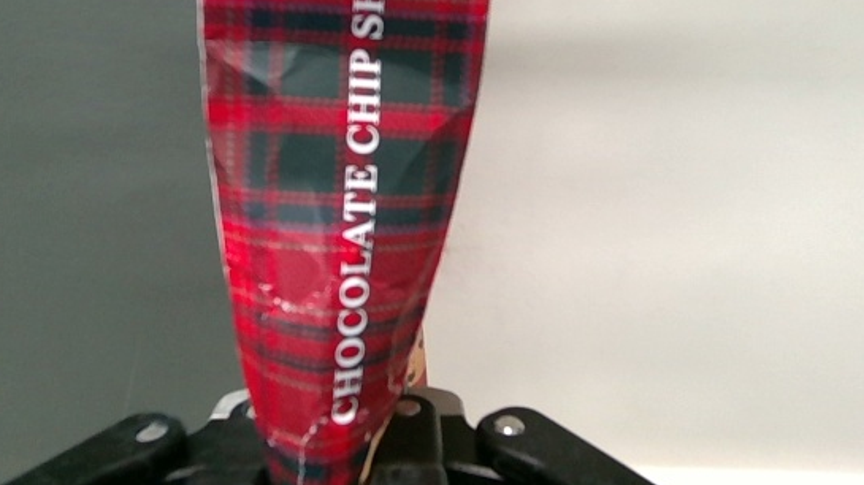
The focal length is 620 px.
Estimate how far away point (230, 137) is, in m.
0.074
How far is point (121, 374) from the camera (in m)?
0.328
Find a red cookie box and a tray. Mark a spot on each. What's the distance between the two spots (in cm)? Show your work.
Red cookie box: at (344, 102), depth ≈ 7.2 cm
Tray: at (671, 229), depth ≈ 27.9 cm
Offset across the image ≈ 14.0 cm
Depth offset = 27.9 - 7.2 = 20.7 cm
Total distance = √(offset across the image² + depth offset²) = √(14.0² + 20.7²) = 25.0 cm
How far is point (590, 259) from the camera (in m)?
0.285
